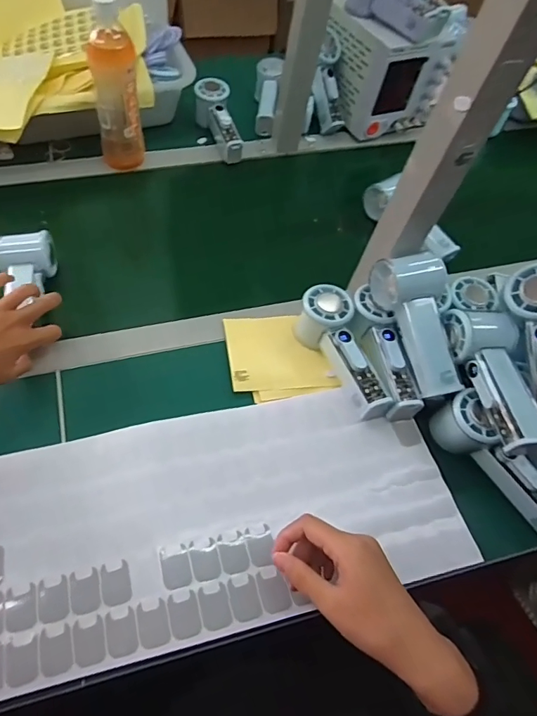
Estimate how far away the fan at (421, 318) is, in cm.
47.7
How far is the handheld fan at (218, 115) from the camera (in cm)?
74.9
